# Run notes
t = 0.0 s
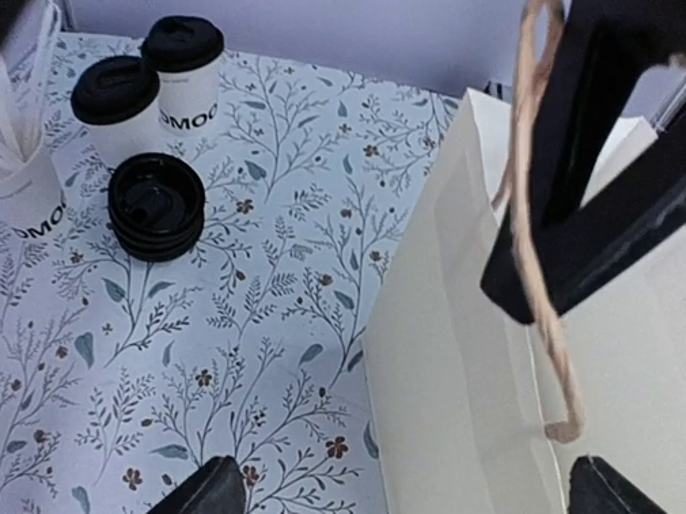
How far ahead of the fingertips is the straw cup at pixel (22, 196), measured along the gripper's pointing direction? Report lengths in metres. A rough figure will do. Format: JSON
{"answer_m": 0.23}

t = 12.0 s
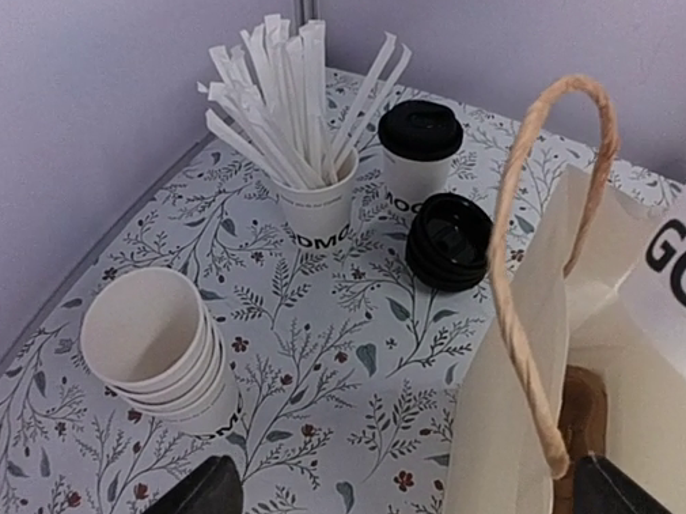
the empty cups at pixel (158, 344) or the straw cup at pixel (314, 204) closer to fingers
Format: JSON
{"answer": "empty cups"}

